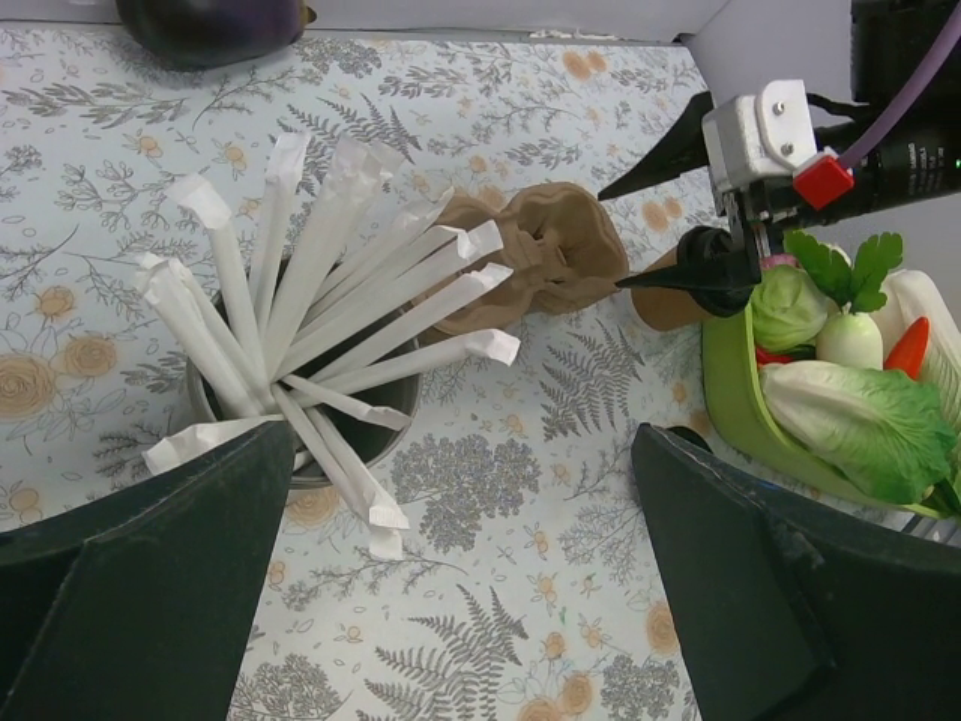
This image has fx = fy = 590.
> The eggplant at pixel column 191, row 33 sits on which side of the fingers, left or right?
left
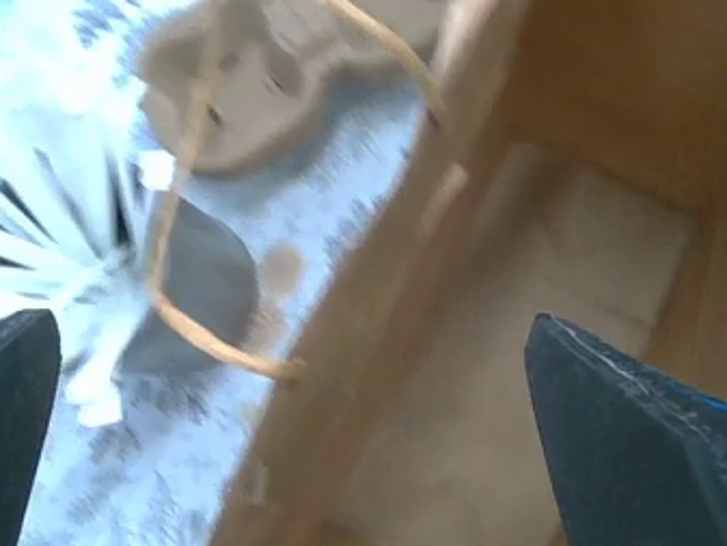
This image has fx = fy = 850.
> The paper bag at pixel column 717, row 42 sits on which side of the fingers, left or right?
right
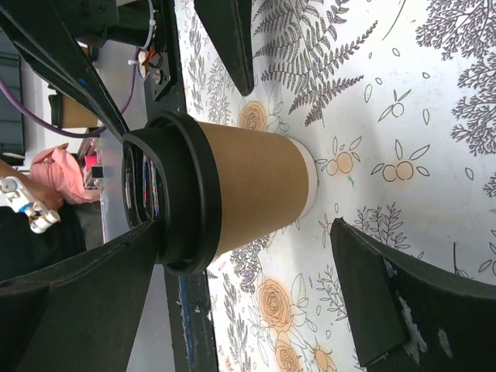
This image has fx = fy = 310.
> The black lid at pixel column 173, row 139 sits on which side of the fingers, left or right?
left
